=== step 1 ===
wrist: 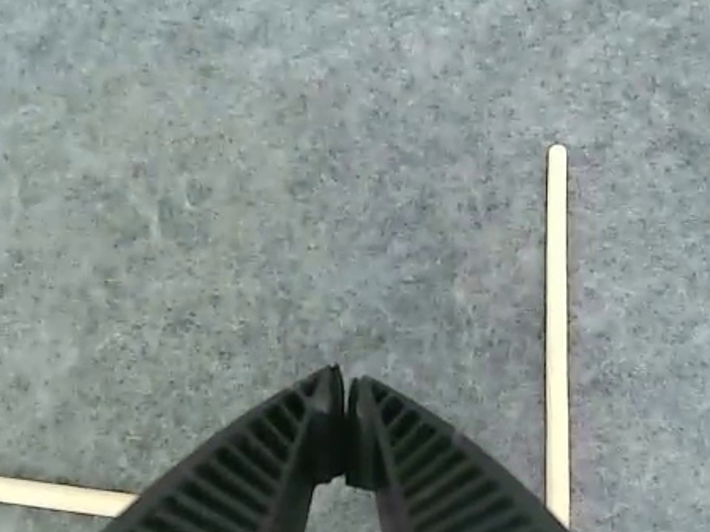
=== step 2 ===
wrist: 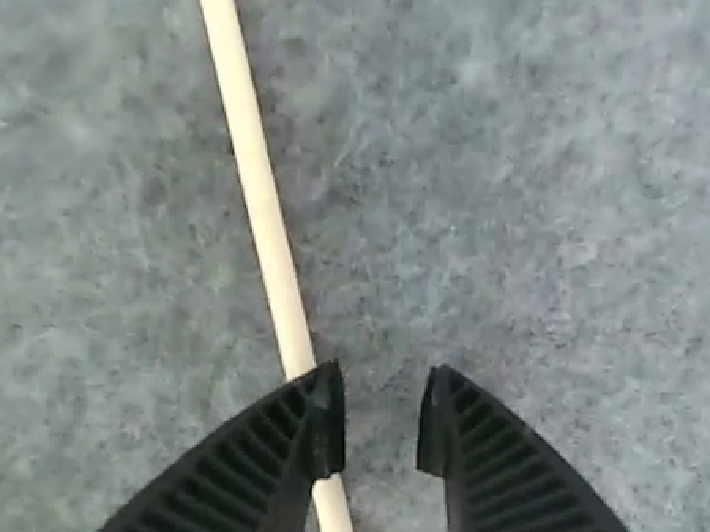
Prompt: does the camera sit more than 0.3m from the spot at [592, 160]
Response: No.

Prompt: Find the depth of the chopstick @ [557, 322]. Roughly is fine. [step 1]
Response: Roughly 0.19m.

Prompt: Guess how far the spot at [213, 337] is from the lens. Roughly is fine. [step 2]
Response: Roughly 0.15m.

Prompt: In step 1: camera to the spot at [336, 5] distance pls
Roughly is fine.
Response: Roughly 0.23m.

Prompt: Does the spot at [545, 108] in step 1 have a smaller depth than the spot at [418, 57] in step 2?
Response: No.

